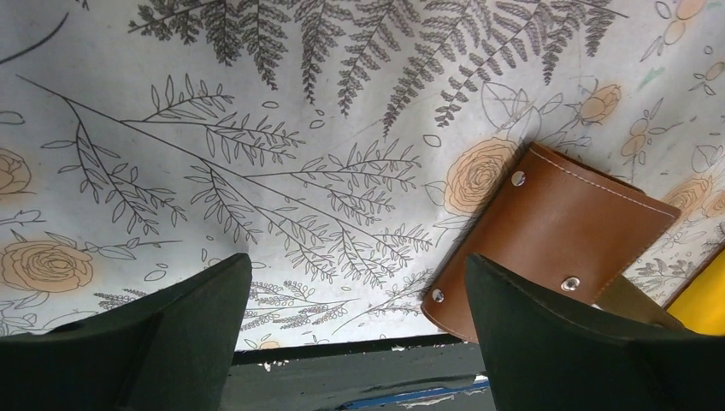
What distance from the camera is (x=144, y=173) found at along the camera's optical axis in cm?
12.1

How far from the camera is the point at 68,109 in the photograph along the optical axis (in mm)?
104

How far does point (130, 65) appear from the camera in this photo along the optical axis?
10.2cm

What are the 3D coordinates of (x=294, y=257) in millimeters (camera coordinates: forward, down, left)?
(161, 21, 31)

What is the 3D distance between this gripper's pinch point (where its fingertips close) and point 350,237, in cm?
1.6

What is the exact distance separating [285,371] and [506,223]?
0.481 ft

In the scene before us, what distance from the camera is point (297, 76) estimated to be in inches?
4.56

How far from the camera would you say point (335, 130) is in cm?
13.1

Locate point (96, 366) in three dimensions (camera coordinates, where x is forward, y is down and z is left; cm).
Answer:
(6.2, 2.7, 4.6)

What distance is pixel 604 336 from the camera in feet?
0.211

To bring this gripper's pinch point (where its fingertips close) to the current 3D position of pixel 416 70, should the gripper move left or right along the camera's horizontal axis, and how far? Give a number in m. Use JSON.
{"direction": "right", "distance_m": 0.020}

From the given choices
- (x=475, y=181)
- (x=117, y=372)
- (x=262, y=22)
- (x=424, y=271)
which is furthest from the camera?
(x=424, y=271)

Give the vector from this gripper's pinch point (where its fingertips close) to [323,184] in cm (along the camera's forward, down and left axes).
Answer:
(-0.7, -2.8, 1.4)

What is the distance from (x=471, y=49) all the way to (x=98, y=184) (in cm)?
13.2

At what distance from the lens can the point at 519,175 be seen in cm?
15.9

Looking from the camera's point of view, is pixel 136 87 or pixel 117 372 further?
pixel 136 87

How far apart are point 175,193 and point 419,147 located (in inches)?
3.58

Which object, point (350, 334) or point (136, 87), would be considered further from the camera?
point (350, 334)

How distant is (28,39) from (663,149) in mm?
255

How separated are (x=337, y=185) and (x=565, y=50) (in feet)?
0.326

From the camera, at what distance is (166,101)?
11.0cm

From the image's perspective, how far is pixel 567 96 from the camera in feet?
0.487

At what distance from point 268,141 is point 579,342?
0.345 feet

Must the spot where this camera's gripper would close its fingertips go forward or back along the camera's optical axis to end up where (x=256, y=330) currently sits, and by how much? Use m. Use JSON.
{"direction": "forward", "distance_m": 0.034}

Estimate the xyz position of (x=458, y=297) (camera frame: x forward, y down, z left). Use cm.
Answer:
(18.5, 4.4, -4.8)

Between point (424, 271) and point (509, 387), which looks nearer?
point (509, 387)

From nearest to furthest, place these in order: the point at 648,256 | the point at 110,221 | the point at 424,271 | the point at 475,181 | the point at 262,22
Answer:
the point at 262,22, the point at 110,221, the point at 475,181, the point at 424,271, the point at 648,256
